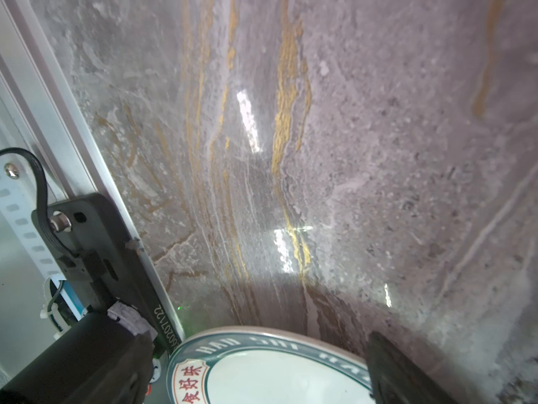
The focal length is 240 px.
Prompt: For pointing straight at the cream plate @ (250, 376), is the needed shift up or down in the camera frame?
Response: down

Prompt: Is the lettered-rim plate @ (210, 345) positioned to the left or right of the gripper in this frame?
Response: left

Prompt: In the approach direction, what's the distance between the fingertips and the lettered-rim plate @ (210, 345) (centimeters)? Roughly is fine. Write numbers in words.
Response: three centimetres

